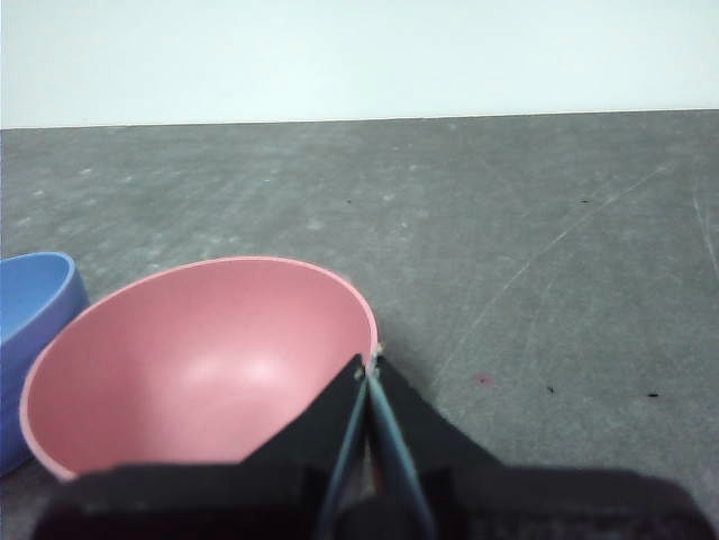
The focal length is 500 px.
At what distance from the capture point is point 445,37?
2.280 ft

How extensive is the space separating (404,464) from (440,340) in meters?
0.250

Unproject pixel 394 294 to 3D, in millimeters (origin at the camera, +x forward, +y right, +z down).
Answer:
(376, 20, 19)

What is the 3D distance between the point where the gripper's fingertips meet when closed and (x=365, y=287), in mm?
253

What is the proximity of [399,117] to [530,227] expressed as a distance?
1.264 ft

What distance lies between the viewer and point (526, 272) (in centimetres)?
38.4

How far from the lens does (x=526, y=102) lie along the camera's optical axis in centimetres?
72.3

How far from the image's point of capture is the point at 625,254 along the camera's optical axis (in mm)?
394

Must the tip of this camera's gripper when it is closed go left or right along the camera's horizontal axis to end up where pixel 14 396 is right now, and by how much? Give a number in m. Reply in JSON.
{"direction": "left", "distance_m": 0.158}

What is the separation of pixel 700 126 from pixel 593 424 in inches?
20.74

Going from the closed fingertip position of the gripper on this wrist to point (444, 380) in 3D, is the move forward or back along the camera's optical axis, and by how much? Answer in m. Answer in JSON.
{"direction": "forward", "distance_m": 0.164}

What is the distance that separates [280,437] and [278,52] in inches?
29.55

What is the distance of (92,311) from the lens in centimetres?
22.2

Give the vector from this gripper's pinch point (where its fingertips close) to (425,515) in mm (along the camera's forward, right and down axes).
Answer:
(-63, 8, 8)

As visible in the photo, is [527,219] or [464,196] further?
[464,196]

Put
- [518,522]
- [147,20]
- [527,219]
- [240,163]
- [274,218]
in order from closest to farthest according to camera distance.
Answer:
[518,522] → [527,219] → [274,218] → [240,163] → [147,20]

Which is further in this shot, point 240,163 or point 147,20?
point 147,20

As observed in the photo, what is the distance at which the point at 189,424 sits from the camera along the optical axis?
0.243m

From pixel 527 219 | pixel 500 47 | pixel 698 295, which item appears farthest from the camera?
pixel 500 47

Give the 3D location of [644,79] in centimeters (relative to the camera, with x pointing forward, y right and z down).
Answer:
(68.1, 36.9, -25.3)

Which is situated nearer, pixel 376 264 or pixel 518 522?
pixel 518 522

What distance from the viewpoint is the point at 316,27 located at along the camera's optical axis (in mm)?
717

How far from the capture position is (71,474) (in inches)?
5.00

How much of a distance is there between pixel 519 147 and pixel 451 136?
9.8 cm

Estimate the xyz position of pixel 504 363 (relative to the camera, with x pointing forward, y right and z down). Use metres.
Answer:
(0.305, 0.082, 0.058)

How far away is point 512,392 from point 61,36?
86.2 cm

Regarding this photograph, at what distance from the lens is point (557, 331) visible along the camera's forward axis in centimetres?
32.6
